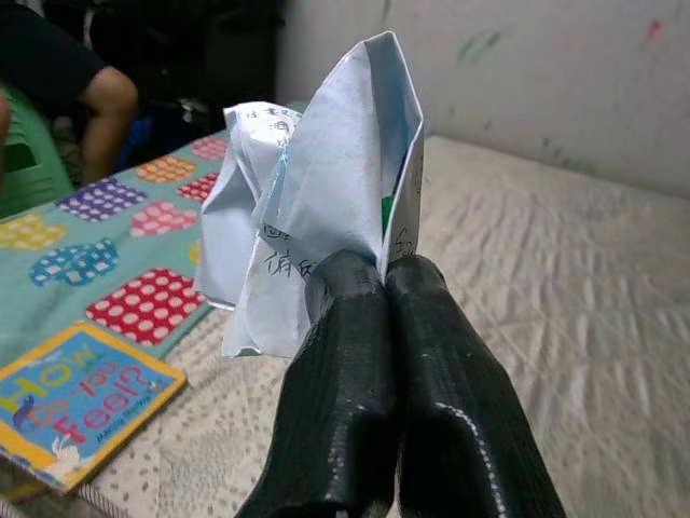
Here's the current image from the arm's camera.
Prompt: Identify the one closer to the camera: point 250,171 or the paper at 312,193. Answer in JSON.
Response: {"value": "paper at 312,193"}

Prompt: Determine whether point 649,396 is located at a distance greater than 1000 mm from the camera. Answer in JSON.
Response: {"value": false}

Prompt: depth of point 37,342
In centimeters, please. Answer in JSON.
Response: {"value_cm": 55.3}

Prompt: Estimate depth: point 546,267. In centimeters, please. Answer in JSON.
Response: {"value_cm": 83.6}

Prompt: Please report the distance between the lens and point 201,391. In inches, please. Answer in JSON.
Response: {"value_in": 20.8}

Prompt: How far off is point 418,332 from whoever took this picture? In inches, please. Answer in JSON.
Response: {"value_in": 2.7}

